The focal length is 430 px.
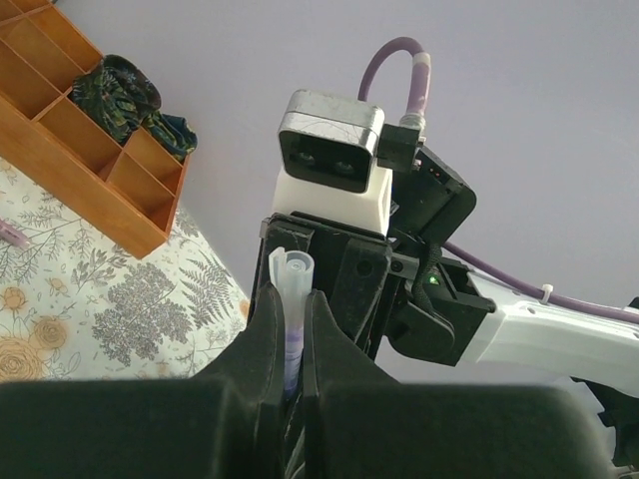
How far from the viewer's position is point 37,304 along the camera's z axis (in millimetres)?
347

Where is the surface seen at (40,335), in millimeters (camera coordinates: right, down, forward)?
(-225, 78, 335)

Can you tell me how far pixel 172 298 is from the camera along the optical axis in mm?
508

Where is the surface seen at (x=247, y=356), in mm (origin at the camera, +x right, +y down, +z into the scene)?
(-15, 24, 87)

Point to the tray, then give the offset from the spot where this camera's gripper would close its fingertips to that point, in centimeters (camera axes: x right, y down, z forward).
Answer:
[29, 149], offset (-27.1, -10.7, 25.1)

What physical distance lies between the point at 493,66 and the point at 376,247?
54.2 centimetres

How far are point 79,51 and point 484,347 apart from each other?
61.1cm

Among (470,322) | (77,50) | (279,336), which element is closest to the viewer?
(279,336)

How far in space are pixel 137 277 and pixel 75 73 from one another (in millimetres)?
268

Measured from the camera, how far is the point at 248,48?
0.665m

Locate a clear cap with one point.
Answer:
[292, 284]

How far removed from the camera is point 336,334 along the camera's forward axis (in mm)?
101

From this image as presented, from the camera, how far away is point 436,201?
0.885 feet

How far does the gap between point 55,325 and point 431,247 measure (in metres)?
0.312

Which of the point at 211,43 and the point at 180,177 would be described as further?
the point at 211,43

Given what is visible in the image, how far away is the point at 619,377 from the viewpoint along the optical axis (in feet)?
1.135

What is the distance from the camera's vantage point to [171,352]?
456 millimetres

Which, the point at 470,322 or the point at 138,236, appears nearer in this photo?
the point at 470,322

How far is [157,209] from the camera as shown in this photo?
54.0 centimetres
